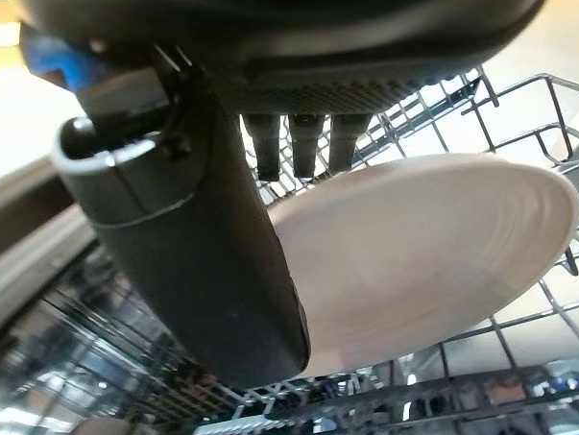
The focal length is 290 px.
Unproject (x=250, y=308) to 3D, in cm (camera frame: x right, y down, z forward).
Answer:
(-1.0, 2.3, 7.3)

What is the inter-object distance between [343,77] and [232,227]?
0.132ft

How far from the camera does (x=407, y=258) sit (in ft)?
0.605

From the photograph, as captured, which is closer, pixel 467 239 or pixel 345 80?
pixel 345 80

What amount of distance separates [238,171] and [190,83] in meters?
0.019

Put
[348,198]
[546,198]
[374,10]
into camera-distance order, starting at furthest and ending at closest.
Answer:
[546,198]
[348,198]
[374,10]

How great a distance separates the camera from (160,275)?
67 millimetres

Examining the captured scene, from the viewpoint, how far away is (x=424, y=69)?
6.2 centimetres

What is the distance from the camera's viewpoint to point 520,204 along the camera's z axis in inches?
6.64

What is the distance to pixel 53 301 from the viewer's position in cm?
18.7

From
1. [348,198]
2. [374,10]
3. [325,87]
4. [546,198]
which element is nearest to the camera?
[374,10]

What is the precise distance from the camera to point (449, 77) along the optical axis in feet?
0.215

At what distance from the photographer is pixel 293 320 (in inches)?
3.41

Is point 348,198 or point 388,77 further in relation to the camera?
point 348,198

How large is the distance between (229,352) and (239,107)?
0.067m

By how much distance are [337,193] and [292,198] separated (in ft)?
0.057

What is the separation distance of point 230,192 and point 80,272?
0.198m

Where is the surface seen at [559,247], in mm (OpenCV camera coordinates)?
(181, 20, 199)

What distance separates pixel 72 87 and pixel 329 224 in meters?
0.095

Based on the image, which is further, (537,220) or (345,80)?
(537,220)

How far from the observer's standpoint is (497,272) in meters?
0.216

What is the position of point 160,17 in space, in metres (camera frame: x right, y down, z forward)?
(-0.019, -0.029, 0.043)

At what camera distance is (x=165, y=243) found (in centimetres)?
6.0
